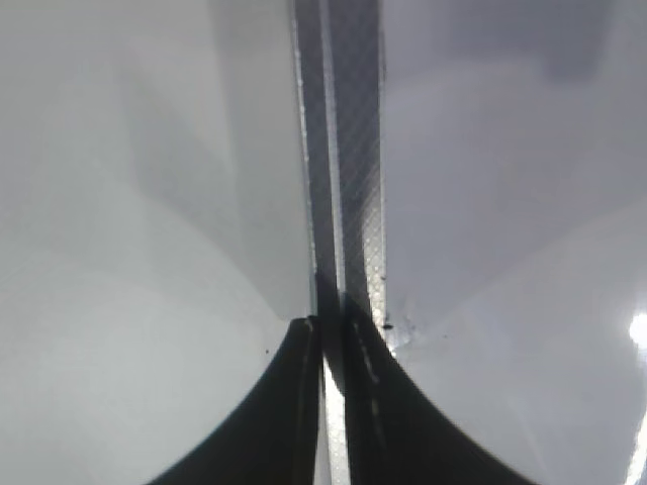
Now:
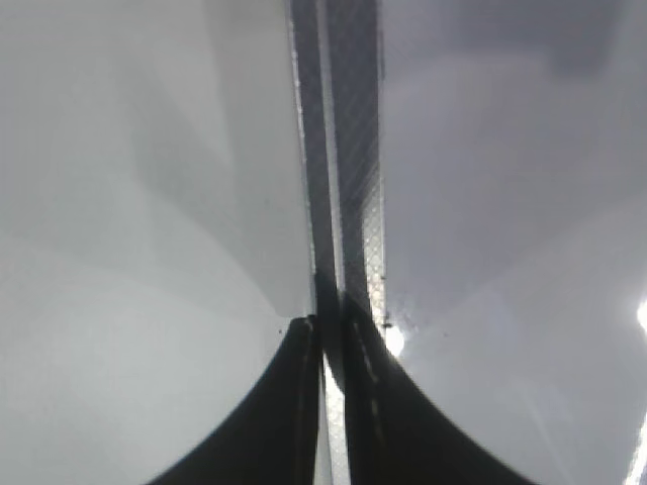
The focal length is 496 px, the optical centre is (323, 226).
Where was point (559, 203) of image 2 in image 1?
[555, 211]
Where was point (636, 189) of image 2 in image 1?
[630, 197]
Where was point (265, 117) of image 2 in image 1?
[264, 123]
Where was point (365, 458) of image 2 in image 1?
on the gripper
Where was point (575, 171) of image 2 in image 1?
[570, 179]
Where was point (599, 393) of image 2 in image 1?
[596, 403]
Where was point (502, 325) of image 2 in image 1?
[499, 334]
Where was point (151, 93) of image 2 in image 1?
[151, 98]
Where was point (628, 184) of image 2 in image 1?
[622, 192]
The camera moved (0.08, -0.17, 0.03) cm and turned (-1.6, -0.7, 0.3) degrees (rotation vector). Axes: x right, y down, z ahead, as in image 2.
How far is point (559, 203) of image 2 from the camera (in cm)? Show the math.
Match in image 1: (555, 211)
Lens distortion: small
With the camera's turn undone = (555, 211) rotated by (1.6, 0.7, -0.3) degrees = (563, 196)
Disparity in y = 196 - 203 = -7 px, too small to triangulate
Depth: about 10.7 cm
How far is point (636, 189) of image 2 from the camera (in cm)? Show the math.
Match in image 1: (630, 197)
Lens distortion: small
With the camera's turn undone = (630, 197) rotated by (1.6, 0.7, -0.3) degrees = (639, 181)
Disparity in y = 181 - 189 = -8 px, too small to triangulate
Depth: about 10.6 cm
